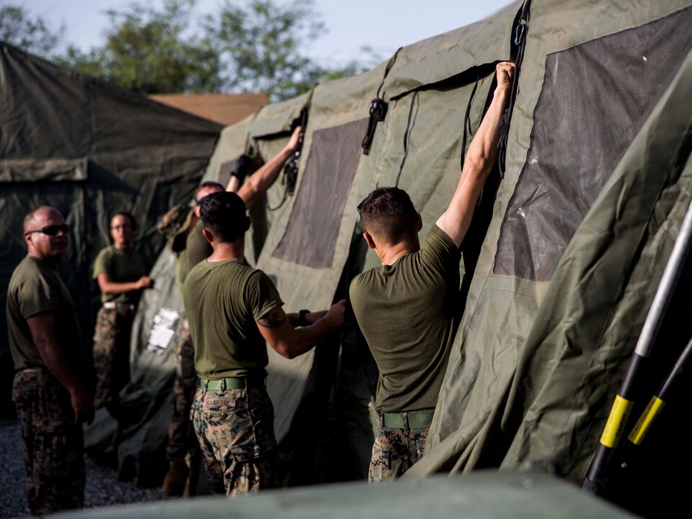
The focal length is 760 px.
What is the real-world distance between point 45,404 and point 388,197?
8.68ft

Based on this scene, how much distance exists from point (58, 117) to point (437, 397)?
23.3 ft

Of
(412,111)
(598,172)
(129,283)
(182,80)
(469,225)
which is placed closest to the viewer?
(598,172)

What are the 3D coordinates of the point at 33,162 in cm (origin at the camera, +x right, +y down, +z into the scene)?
(-349, -109, 854)

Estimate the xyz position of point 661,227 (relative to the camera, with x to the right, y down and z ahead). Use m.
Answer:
(0.89, -0.09, 2.12)

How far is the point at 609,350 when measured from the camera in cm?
214

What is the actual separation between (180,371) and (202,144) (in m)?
4.07

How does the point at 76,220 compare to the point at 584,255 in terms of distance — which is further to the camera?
the point at 76,220

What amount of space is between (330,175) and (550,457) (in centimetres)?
309

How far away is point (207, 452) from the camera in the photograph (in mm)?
3796

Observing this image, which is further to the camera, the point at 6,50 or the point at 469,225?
the point at 6,50

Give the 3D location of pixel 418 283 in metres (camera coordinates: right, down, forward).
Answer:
(0.28, 0.09, 2.94)

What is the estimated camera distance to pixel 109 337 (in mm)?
7680

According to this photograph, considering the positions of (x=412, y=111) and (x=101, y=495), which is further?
(x=101, y=495)

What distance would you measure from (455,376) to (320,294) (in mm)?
1690

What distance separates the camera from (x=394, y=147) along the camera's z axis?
4.11 metres

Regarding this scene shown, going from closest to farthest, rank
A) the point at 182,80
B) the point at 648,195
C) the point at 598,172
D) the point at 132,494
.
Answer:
the point at 648,195, the point at 598,172, the point at 132,494, the point at 182,80

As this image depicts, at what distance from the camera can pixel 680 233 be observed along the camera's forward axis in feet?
6.57

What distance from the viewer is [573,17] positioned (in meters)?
2.81

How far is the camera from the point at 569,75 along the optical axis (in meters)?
2.78

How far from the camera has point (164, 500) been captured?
18.1 ft

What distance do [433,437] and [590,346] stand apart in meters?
0.85

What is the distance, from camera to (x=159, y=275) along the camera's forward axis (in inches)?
305
